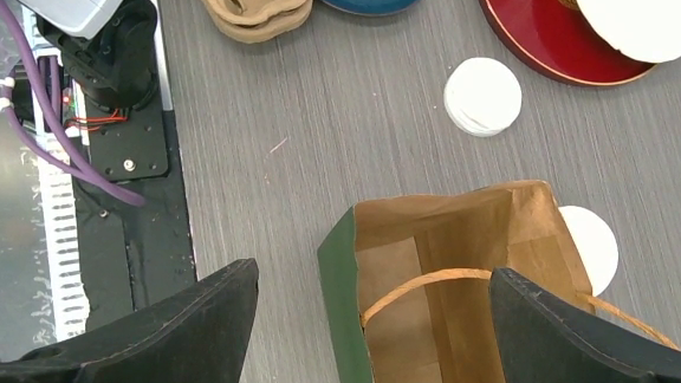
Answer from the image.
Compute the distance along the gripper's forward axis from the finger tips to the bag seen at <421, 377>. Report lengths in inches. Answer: 4.2
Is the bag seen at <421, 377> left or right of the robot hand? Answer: right
